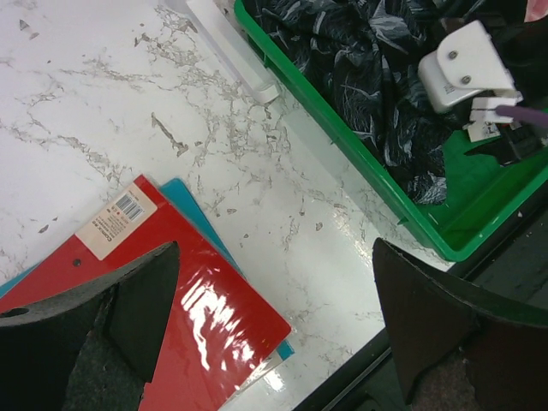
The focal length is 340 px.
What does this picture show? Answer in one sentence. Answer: It shows a gripper's view of a marble-patterned surface with a red, folder-like item and a green tray containing black plastic.
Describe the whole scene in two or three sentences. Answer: A white, marble-patterned surface is seen from above, with a glossy red folder-like item bearing a barcode label lying over something blue at the lower left. At the upper right is a green tray holding crinkled black plastic, with white and dark objects at its right side. Two dark gripper fingers reach in from the bottom corners.
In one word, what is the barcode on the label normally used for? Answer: Scanning
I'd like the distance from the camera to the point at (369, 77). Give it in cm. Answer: 35.4 centimetres
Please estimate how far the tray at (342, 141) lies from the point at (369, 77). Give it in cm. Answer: 7.2 centimetres
